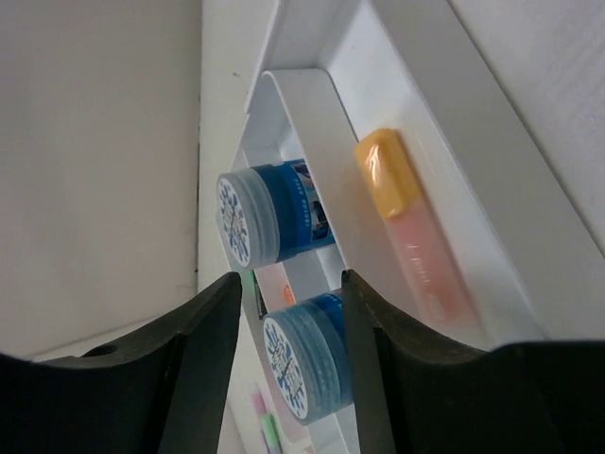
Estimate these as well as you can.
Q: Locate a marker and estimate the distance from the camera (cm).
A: column 411, row 222, 19.2 centimetres
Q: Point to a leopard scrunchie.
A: Not visible
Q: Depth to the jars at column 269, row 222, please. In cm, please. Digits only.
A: 21.4
